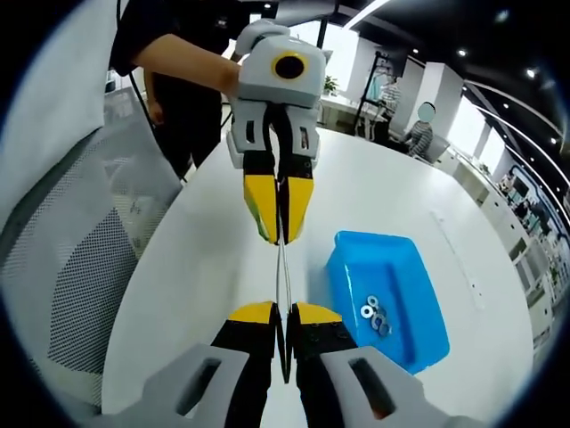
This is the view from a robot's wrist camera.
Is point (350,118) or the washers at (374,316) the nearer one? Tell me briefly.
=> Going with the washers at (374,316).
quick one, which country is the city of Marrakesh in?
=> Morocco
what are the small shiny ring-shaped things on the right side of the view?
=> They look like metal washers.
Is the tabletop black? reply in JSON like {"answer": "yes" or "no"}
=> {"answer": "no"}
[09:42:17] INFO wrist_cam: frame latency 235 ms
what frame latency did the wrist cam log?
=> The wrist cam logged a frame latency of 235 ms.
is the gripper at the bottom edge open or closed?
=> It's closed, or very nearly, with its tips together around something thin.
